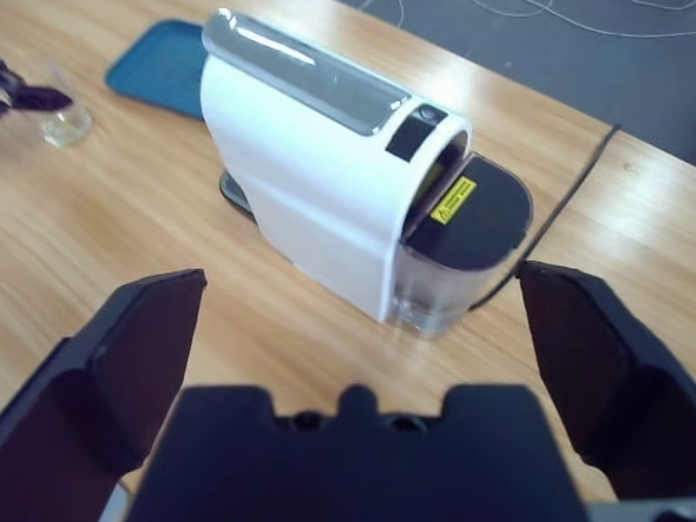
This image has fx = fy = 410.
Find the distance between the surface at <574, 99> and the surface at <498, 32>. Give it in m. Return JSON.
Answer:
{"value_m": 0.479}
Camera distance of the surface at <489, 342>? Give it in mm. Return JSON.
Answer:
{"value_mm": 423}
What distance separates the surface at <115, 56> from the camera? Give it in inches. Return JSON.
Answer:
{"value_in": 26.0}
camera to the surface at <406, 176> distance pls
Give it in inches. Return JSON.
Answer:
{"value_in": 10.3}
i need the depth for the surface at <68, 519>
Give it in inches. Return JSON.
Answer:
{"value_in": 2.7}
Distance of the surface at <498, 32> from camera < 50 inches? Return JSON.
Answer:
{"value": false}
